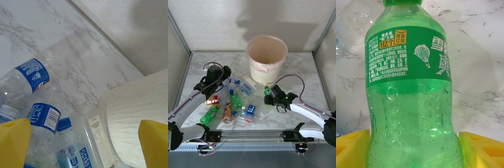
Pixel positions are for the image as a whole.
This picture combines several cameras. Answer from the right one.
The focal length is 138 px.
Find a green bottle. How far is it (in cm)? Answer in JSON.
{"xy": [408, 105], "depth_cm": 7.4}
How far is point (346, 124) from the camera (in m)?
0.191
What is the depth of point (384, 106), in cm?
7.7
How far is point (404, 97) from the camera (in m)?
0.075
